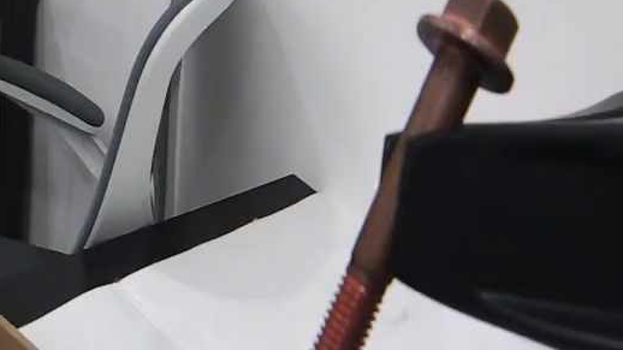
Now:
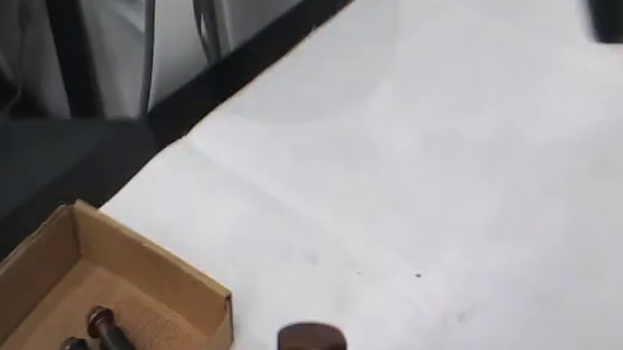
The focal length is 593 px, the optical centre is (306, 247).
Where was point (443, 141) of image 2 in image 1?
hidden
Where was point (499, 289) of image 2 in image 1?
out of view
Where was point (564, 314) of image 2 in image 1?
out of view
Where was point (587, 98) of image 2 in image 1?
hidden
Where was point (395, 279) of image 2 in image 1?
out of view
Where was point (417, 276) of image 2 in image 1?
out of view
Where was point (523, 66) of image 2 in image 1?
hidden
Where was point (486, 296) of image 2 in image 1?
out of view
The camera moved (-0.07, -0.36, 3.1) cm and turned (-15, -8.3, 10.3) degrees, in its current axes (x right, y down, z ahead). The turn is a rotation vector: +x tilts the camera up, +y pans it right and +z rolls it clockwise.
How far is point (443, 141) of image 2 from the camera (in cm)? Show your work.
Same point in image 1: hidden, so can't triangulate
Depth by eye ≈ 46.4 cm
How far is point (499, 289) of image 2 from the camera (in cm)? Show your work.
Same point in image 1: out of view, so can't triangulate
Depth by eye ≈ 38.1 cm
